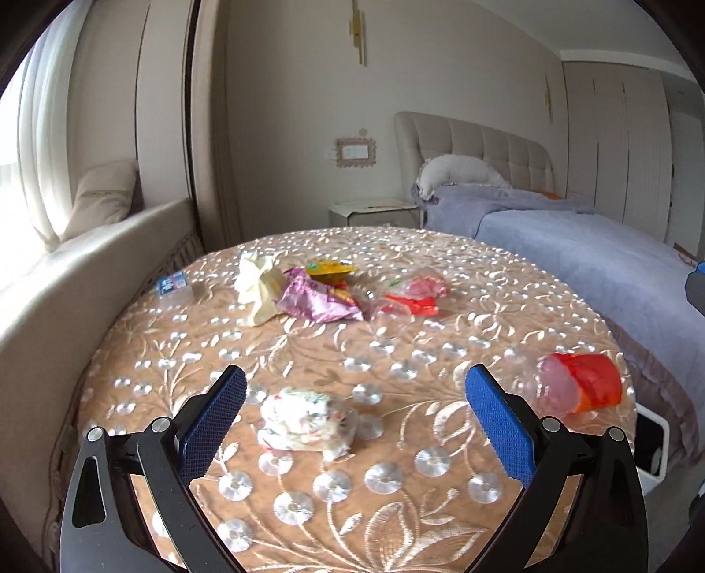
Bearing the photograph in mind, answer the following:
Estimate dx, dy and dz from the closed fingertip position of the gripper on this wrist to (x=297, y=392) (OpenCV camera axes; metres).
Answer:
(-0.035, 0.025, 0.028)

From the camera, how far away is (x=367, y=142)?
1546 mm

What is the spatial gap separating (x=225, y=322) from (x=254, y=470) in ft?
0.682

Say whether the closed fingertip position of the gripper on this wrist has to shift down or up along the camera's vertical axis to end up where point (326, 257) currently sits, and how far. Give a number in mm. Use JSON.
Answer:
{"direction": "up", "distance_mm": 106}

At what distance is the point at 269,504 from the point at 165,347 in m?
0.235

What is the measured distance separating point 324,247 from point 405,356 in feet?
1.184

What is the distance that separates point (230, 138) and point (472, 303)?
1.547m

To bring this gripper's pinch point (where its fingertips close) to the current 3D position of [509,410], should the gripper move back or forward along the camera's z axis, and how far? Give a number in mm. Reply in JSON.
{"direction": "back", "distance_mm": 58}

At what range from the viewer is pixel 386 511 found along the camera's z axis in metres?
0.125

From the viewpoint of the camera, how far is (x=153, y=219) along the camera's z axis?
58.0 cm

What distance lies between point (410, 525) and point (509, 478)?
0.074 metres

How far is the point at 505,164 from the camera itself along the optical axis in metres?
1.829

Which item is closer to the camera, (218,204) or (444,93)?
(218,204)

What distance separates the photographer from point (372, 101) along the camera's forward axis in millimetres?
1421

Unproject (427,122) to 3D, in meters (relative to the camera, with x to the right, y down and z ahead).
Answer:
(0.496, -1.169, 1.520)

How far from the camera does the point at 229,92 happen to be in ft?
3.616

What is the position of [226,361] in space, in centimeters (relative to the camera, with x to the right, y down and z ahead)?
(-13.0, 6.7, 25.0)

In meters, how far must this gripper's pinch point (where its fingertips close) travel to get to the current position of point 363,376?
0.111

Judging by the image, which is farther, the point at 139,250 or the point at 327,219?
the point at 327,219

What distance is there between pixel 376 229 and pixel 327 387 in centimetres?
51.6

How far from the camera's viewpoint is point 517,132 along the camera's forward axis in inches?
72.77

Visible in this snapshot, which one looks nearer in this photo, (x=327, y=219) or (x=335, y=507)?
(x=335, y=507)

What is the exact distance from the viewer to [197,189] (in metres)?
0.922

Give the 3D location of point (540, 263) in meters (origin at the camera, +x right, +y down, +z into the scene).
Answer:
(0.711, -0.123, 0.853)

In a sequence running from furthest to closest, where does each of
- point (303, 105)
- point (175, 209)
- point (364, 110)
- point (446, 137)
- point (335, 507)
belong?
point (446, 137) > point (364, 110) > point (303, 105) > point (175, 209) > point (335, 507)

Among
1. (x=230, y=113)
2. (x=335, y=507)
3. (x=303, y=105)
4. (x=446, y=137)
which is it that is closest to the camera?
(x=335, y=507)

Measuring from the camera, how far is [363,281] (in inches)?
15.98
